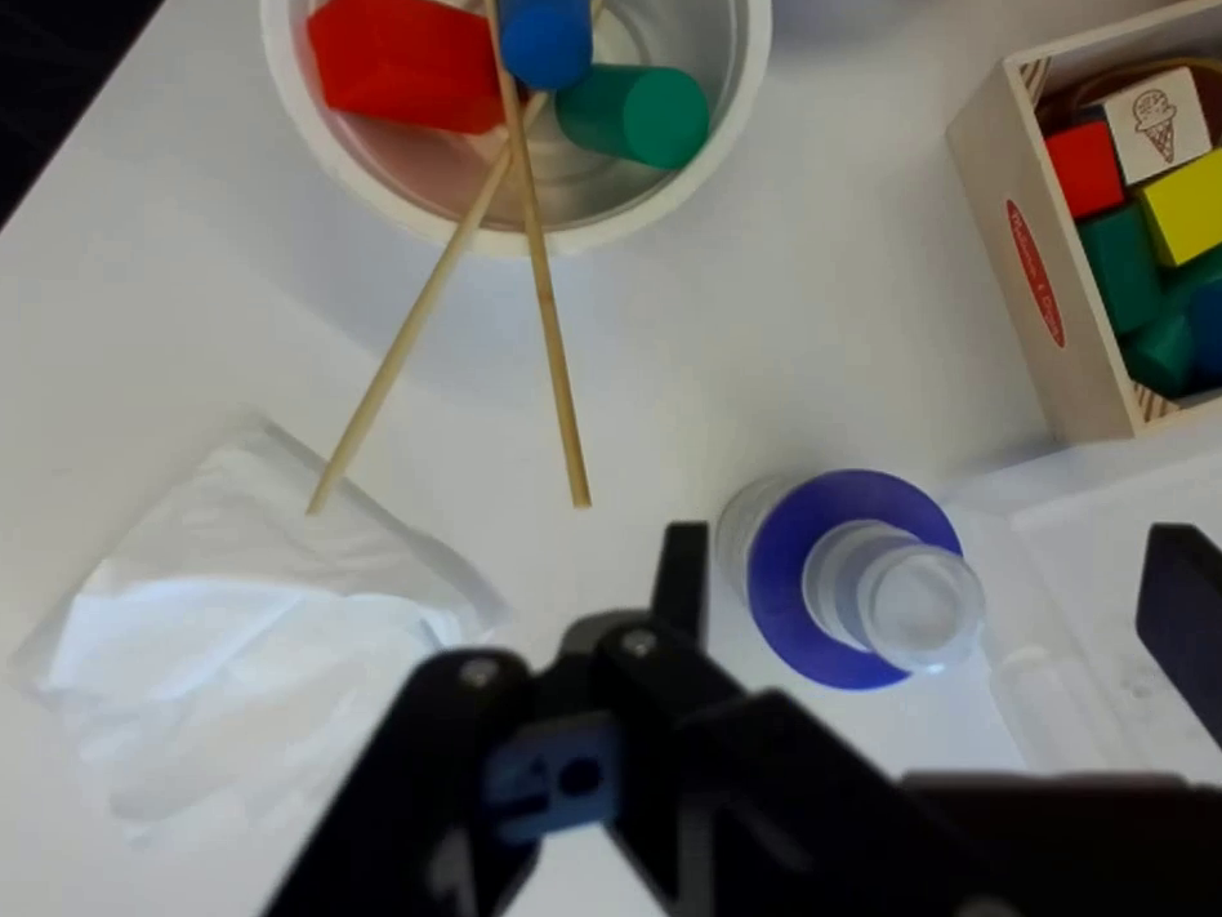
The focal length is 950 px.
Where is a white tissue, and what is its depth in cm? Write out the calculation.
Position in the image: (235, 642)
Edges: (106, 796), (378, 508)
Size in pixels = √((378 − 106)² + (796 − 508)²) = 396 px
Actual size ≈ 13.1 cm
Distance from the camera = focal length × actual size / size in pixels = 950 × 13.1 / 396 = 31.4 cm
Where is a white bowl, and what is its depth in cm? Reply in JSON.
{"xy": [413, 169], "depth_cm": 30.9}
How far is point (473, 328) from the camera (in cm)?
34.7
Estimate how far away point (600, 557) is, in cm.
34.9
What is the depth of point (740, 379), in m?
0.356
